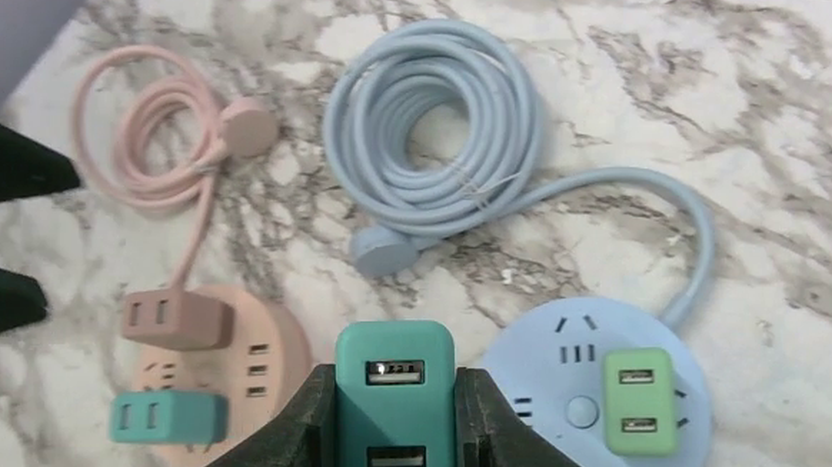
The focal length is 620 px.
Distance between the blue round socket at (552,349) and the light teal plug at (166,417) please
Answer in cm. Somewhere around 19.1 cm.
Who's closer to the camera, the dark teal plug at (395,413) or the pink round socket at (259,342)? Should be the dark teal plug.
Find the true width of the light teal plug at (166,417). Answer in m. About 0.027 m across.
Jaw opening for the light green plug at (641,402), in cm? Looks like 2.5 cm.
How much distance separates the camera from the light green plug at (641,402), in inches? Maybe 9.0 in.
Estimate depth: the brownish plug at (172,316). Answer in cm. Estimated at 31.7 cm.
